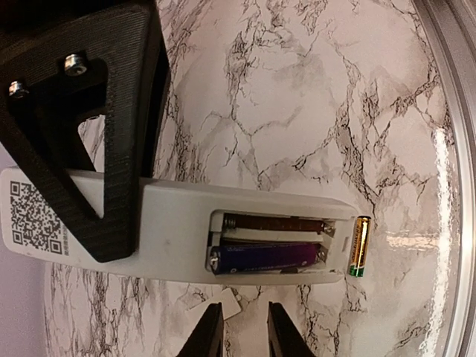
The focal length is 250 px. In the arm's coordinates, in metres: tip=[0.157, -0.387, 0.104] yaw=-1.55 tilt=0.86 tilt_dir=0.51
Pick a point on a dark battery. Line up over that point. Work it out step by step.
Dark battery: pixel (230, 259)
Where the gripper would land: (308, 288)
Offset right in the picture ≈ 0.003 m
Offset up in the picture ≈ 0.023 m
Picture right, in the arm's axes = (cos(yaw), sin(yaw)) = (cos(-1.55), sin(-1.55)) = (0.021, -1.000)
Picture up, in the arm's axes = (-sin(yaw), cos(yaw)) = (1.000, 0.021)
Move = offset right · picture right + offset up · picture up = 0.003 · (0.021, -1.000) + 0.023 · (1.000, 0.021) = (0.023, -0.003) m
New position = tip + move = (0.157, -0.387) + (0.023, -0.003) = (0.180, -0.390) m
Length of the move = √(0.023² + (-0.003)²) = 0.023 m
Already lined up (within 0.02 m)? 0.023 ≥ 0.02, so no
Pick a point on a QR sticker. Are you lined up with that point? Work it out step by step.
QR sticker: pixel (37, 227)
Where the gripper would land: (308, 288)
Offset right in the picture ≈ -0.051 m
Offset up in the picture ≈ 0.030 m
Picture right, in the arm's axes = (cos(yaw), sin(yaw)) = (cos(-1.55), sin(-1.55)) = (0.021, -1.000)
Picture up, in the arm's axes = (-sin(yaw), cos(yaw)) = (1.000, 0.021)
Move = offset right · picture right + offset up · picture up = -0.051 · (0.021, -1.000) + 0.030 · (1.000, 0.021) = (0.029, 0.052) m
New position = tip + move = (0.157, -0.387) + (0.029, 0.052) = (0.186, -0.335) m
Length of the move = √(0.029² + 0.052²) = 0.060 m
Lined up (within 0.02 m)? 0.060 ≥ 0.02, so no
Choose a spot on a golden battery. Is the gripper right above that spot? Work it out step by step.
Golden battery: pixel (362, 223)
Where the gripper would land: (308, 288)
Offset right in the picture ≈ 0.045 m
Offset up in the picture ≈ 0.044 m
Picture right, in the arm's axes = (cos(yaw), sin(yaw)) = (cos(-1.55), sin(-1.55)) = (0.021, -1.000)
Picture up, in the arm's axes = (-sin(yaw), cos(yaw)) = (1.000, 0.021)
Move = offset right · picture right + offset up · picture up = 0.045 · (0.021, -1.000) + 0.044 · (1.000, 0.021) = (0.045, -0.044) m
New position = tip + move = (0.157, -0.387) + (0.045, -0.044) = (0.202, -0.431) m
Length of the move = √(0.045² + (-0.044)²) = 0.063 m
Lined up (within 0.02 m)? 0.063 ≥ 0.02, so no
